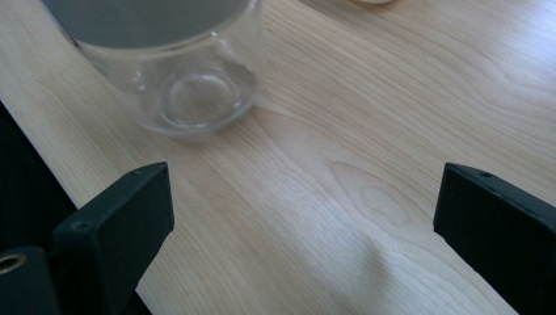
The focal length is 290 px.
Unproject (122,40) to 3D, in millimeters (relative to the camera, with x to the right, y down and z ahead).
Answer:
(-49, -37, 90)

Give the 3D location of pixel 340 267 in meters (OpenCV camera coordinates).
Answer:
(0.027, 0.048, 0.123)

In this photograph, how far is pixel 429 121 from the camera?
159 mm

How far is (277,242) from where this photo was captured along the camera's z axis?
128 mm

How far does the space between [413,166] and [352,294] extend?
0.071 meters

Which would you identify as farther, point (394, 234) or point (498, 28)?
point (498, 28)

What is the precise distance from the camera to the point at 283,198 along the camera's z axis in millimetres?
138

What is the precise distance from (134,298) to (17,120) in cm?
13.1

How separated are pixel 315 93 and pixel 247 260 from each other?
101 mm

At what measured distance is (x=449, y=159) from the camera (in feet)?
0.483

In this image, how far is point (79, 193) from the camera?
142 mm

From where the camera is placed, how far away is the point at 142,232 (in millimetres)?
73

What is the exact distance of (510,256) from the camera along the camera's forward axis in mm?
68

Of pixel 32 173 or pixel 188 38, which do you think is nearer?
pixel 188 38

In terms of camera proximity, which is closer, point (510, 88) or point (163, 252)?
point (163, 252)

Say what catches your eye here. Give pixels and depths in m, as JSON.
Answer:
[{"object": "jar", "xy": [180, 79], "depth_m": 0.177}]

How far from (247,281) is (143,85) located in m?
0.124

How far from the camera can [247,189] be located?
141 mm
